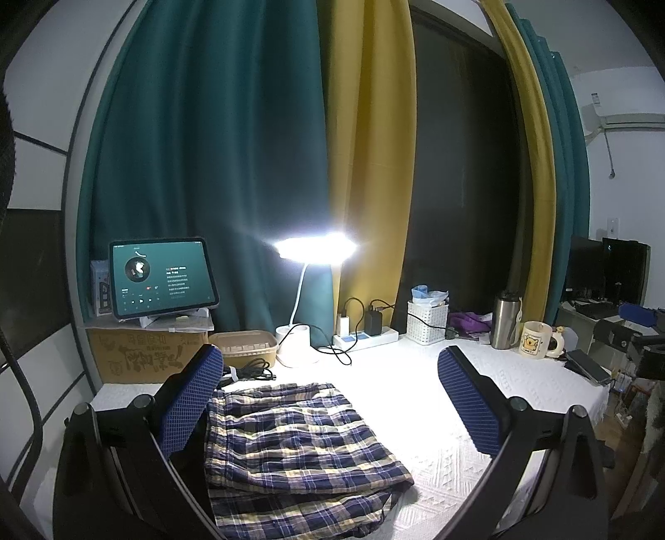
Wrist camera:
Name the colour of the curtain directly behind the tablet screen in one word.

Teal

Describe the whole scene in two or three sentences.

A table with a white cover stands in front of a dark window framed by teal and yellow curtains, with a folded plaid cloth lying near the front. Behind it are a tablet with a lit screen, a cardboard box, a basket, a glowing desk lamp, a power strip with cables, a metal flask and a mug. Two dark gripper fingers with blue textured pads reach in from the bottom, and more furniture with black screens is visible at the right.

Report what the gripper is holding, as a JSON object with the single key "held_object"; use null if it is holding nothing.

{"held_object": null}

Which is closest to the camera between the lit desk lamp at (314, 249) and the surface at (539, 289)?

the lit desk lamp at (314, 249)

